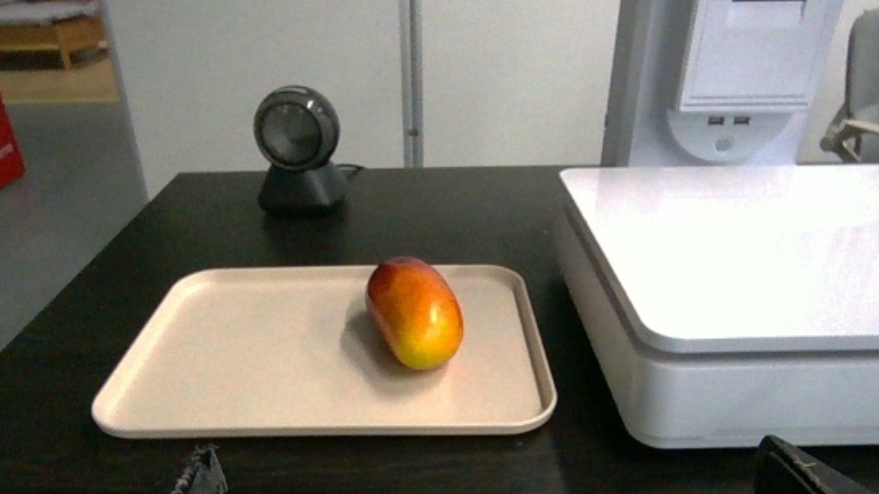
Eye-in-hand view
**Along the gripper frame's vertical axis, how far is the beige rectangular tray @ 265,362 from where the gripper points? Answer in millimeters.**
Down by 206 mm.

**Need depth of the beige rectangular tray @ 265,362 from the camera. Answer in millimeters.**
Around 488 mm.

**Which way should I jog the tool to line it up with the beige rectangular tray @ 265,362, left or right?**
Left.

